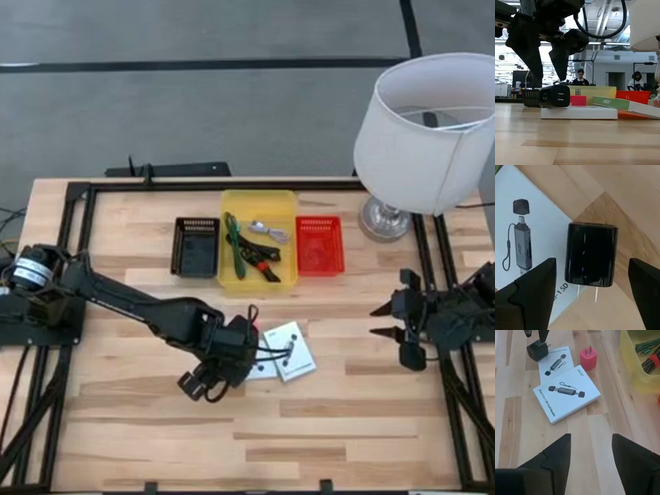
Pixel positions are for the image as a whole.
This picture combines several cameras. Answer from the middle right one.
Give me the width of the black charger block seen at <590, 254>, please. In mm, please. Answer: Best guess: 30 millimetres.
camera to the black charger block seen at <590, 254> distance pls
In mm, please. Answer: Around 122 millimetres.
